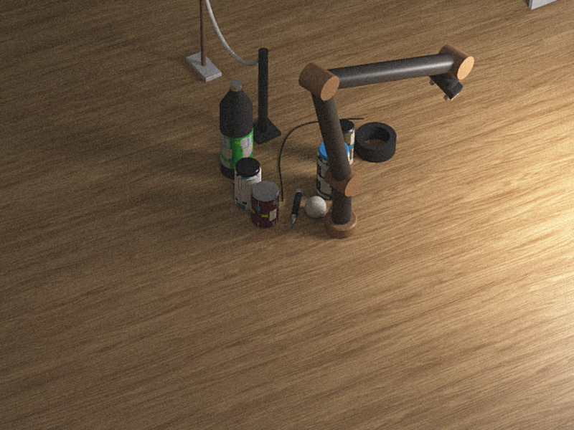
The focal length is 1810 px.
The can near <265, 204> is at a depth of 4.70m.
The 3D distance between the can near <265, 204> and the jar near <245, 180> comes to 0.09m.
The camera sees the jar near <245, 180> at a depth of 4.73m.
